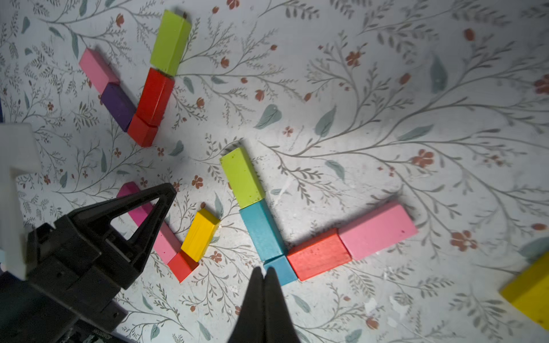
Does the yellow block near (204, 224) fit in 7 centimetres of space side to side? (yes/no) yes
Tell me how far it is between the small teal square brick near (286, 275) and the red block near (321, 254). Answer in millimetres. roughly 46 millimetres
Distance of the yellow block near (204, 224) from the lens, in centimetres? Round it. roughly 24 centimetres
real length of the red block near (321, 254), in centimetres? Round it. roughly 6 centimetres
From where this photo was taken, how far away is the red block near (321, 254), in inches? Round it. roughly 8 inches
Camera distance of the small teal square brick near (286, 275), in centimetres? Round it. roughly 21 centimetres
